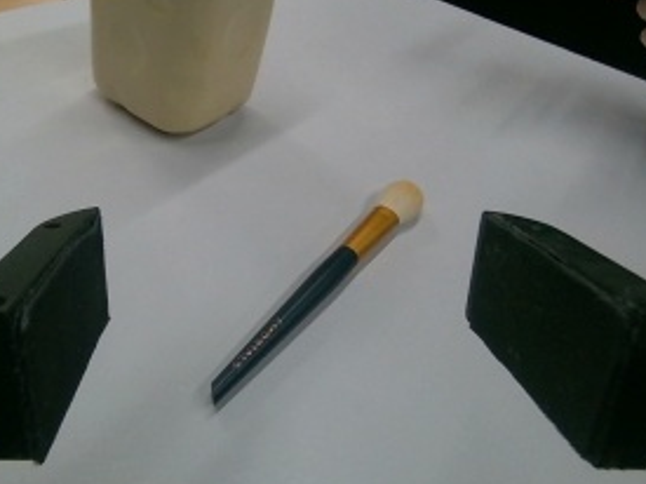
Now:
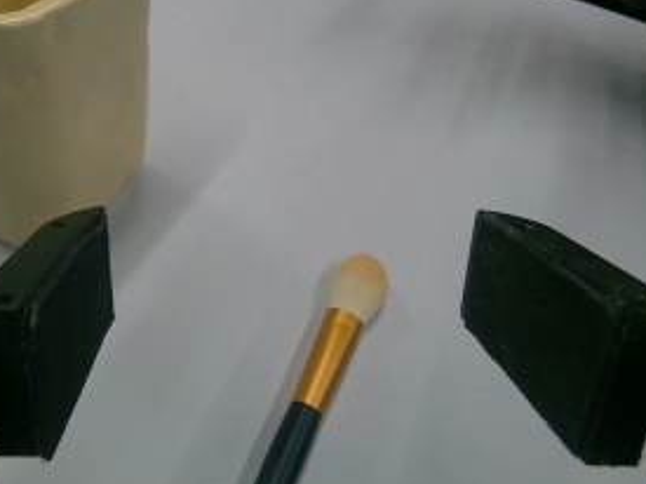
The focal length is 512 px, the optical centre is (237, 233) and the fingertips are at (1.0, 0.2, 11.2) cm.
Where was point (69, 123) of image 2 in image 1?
[219, 29]
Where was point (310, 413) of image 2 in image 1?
[350, 254]
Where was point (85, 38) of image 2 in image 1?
out of view
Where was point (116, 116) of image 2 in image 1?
[243, 44]
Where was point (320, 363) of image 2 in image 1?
[364, 229]
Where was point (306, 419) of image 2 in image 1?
[346, 257]
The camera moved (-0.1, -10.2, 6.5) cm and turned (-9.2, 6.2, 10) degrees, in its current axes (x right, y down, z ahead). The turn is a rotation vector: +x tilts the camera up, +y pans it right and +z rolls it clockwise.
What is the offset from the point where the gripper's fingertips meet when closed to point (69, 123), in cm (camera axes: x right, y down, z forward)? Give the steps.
In image 1: (219, 29)
Lens distortion: small
Without the rotation = (219, 29) rotated by (9.2, -6.2, -10) degrees = (113, -65)
Shift in y = -65 - 123 = -188 px
Pixels from centre = -65 - 233 = -298 px
Depth = (focal length * move down - pixels from centre * move ahead) / shift = (512 * (-10.2) - (-298) * 6.5) / (-188) = (-5222.4 - (-1937)) / (-188) = -3285.4 / (-188) = 17.5 cm
Right of the camera = (x - centre x) * depth / focal length = (69 - 237) * 17.5 / 512 = -5.7 cm
Down from the camera = (y - centre y) * depth / focal length = (123 - 233) * 17.5 / 512 = -3.8 cm
Offset = (right, down, depth) - fingertips = (-5.7, -3.8, 17.5) - (1.0, 0.2, 11.2) = (-6.7, -4.0, 6.3) cm
If I closed now, would that point be between the fingertips? no
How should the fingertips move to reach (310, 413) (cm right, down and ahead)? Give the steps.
In image 1: (350, 254)
Lens distortion: small
Without the rotation = (350, 254) rotated by (9.2, -6.2, -10) degrees = (289, 157)
Shift in y = 157 - 413 = -256 px
Pixels from centre = 157 - 233 = -76 px
Depth = (focal length * move down - pixels from centre * move ahead) / shift = (512 * (-10.2) - (-76) * 6.5) / (-256) = (-5222.4 - (-494)) / (-256) = -4728.4 / (-256) = 18.5 cm
Right of the camera = (x - centre x) * depth / focal length = (310 - 237) * 18.5 / 512 = 2.6 cm
Down from the camera = (y - centre y) * depth / focal length = (413 - 233) * 18.5 / 512 = 6.5 cm
Offset = (right, down, depth) - fingertips = (2.6, 6.5, 18.5) - (1.0, 0.2, 11.2) = (1.6, 6.3, 7.3) cm
If I closed now, would that point be between the fingertips? no
